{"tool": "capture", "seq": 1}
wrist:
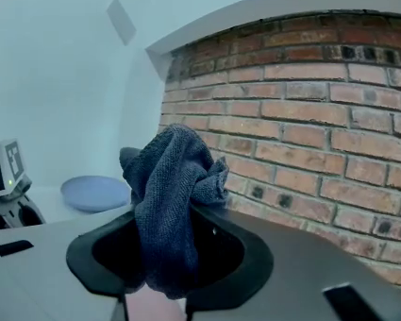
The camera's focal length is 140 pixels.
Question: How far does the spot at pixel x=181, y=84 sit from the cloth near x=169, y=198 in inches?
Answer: 24.5 in

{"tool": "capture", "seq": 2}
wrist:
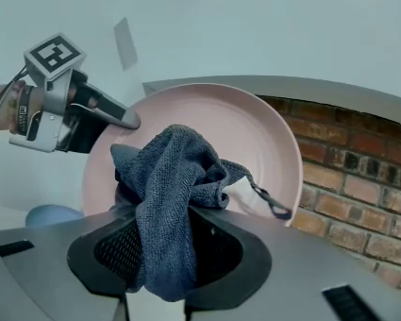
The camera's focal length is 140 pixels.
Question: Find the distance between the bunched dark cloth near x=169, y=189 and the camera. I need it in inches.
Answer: 3.6 in

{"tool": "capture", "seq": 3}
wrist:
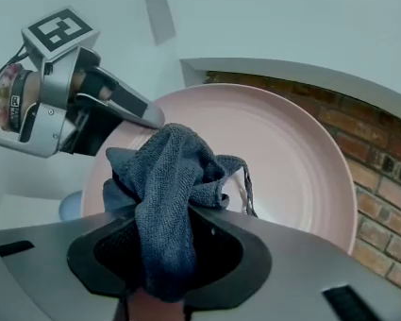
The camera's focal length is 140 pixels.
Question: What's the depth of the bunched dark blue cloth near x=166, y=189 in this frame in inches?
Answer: 3.6 in

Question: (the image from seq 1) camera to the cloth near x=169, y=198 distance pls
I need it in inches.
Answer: 3.4 in

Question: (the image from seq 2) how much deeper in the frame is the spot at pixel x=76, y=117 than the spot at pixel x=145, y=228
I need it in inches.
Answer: 2.5 in

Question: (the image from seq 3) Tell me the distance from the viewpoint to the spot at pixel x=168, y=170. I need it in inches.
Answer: 3.7 in

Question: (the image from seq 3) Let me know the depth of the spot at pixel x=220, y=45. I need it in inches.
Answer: 14.5 in

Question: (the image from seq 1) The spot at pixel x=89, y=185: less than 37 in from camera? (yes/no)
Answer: yes

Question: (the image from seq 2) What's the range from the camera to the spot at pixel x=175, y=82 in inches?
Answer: 18.0 in

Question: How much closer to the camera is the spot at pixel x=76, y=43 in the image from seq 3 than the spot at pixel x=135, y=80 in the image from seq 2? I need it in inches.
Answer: 18.2 in

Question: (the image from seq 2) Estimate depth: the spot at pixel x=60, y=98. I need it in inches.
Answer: 4.0 in

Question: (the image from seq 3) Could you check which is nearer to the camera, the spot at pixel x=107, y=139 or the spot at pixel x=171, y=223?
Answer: the spot at pixel x=171, y=223

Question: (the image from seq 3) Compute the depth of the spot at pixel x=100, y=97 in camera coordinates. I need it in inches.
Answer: 4.4 in

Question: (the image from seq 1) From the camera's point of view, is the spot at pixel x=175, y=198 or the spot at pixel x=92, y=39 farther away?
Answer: the spot at pixel x=92, y=39

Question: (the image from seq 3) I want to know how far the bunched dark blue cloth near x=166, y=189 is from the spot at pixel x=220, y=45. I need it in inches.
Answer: 18.6 in

